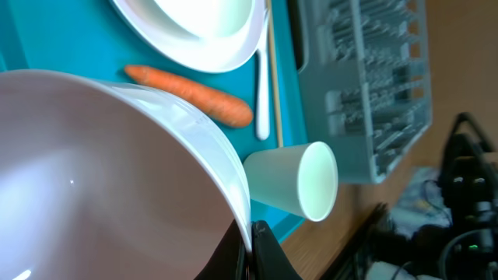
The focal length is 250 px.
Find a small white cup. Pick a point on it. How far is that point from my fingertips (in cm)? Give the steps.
Where the fingertips would meet: at (246, 230), depth ≈ 9.5 cm
Small white cup: at (291, 172), depth ≈ 22.9 cm
Forward = object depth - fingertip depth = 22.9 - 9.5 = 13.4 cm
Right of the fingertips ≈ 3.9 cm
Down from the fingertips ≈ -0.5 cm
Straight-line distance = √(forward² + right² + down²) = √(13.4² + 3.9² + (-0.5)²) = 14.0 cm
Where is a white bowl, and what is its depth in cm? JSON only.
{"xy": [125, 191], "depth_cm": 13.6}
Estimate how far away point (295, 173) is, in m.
0.225
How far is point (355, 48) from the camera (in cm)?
30.6
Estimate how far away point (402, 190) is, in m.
0.827
